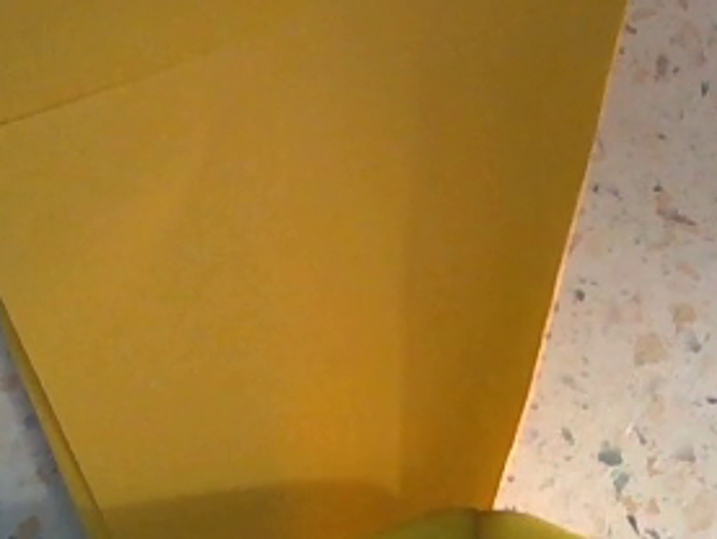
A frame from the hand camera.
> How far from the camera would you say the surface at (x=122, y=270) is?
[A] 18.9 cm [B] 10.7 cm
B
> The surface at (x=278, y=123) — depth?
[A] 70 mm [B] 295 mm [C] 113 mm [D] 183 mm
C
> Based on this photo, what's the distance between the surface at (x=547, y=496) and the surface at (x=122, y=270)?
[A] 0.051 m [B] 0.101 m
A
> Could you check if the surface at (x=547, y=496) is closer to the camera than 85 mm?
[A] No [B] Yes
A
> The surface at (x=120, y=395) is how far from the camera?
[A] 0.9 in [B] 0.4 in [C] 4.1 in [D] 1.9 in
C
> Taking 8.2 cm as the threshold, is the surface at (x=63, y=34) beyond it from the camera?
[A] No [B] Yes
B
